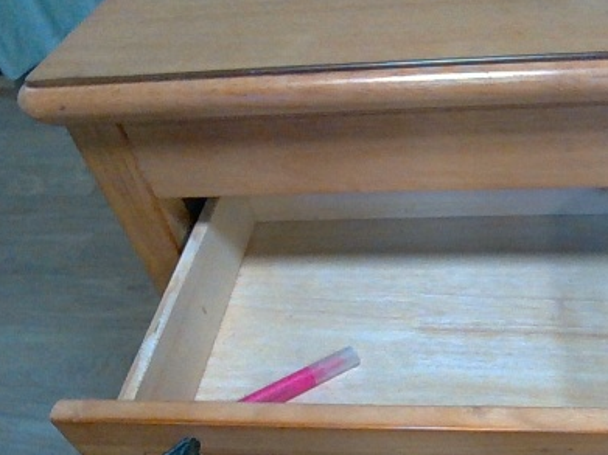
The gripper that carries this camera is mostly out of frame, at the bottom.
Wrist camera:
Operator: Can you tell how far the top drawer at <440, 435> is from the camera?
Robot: Roughly 11.4 inches
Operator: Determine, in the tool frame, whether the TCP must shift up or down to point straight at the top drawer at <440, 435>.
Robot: Down
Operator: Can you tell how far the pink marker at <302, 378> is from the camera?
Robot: Roughly 17.1 inches
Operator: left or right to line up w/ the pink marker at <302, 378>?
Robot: Left
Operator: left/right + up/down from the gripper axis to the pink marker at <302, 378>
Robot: 2.9 inches to the left, then 7.3 inches down
